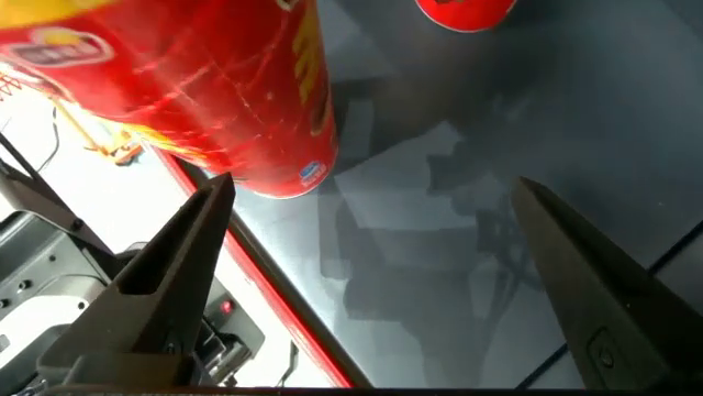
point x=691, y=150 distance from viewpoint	24.3 cm
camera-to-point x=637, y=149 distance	24.1 cm
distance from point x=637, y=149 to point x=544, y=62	8.6 cm
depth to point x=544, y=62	24.7 cm
